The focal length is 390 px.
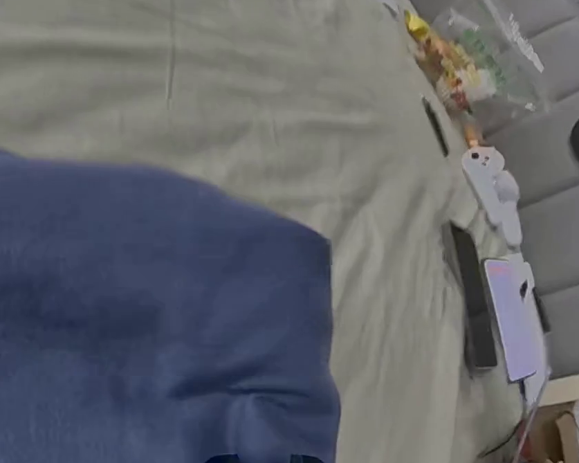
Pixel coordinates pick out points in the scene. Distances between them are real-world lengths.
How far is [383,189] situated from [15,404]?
1.057 ft

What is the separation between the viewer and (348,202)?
0.303 meters

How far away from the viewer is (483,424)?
1.094 feet

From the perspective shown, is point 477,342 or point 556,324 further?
point 556,324

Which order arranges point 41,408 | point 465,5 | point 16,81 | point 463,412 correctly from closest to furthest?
point 41,408
point 16,81
point 463,412
point 465,5

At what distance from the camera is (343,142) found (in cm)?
33.8

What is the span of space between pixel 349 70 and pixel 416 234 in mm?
197

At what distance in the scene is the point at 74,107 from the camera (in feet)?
0.567

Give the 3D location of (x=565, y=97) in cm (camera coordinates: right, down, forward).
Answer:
(51.9, -26.9, 61.1)

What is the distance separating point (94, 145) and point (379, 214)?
23.2 centimetres

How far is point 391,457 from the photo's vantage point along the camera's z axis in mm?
224

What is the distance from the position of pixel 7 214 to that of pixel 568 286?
2.432ft

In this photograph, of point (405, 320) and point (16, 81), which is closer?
point (16, 81)

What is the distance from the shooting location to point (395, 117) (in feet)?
1.488

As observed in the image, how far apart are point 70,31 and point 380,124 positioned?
1.029ft

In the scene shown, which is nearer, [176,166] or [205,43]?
[176,166]

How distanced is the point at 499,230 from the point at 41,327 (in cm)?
62.8

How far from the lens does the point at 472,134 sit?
0.662 meters

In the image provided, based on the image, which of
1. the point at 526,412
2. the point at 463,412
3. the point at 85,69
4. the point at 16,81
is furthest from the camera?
the point at 526,412

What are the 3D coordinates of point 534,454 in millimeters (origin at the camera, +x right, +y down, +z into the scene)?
(1202, 1010, 1447)

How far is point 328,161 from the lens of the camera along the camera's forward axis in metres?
0.308

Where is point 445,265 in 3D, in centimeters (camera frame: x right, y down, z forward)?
(16.1, 3.2, 38.8)

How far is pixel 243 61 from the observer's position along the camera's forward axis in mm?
287
